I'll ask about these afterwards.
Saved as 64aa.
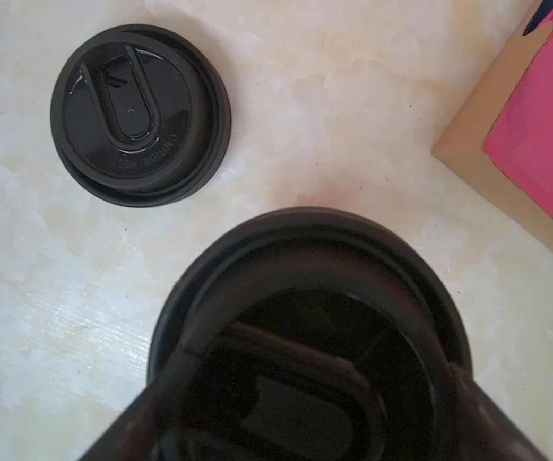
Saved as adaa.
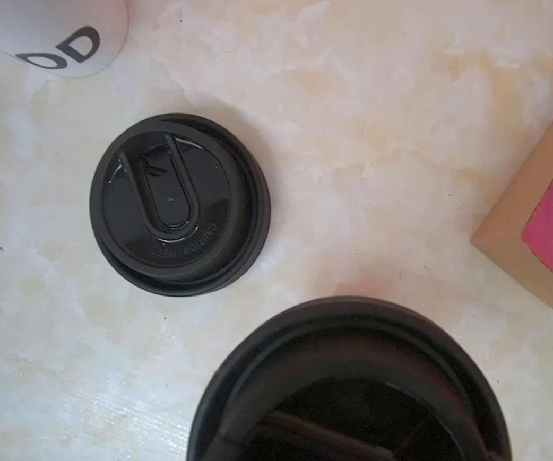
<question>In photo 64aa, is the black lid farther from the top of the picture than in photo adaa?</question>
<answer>No</answer>
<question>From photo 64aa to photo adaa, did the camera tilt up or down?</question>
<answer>Up</answer>
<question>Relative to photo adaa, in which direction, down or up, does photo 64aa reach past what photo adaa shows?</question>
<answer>Down</answer>
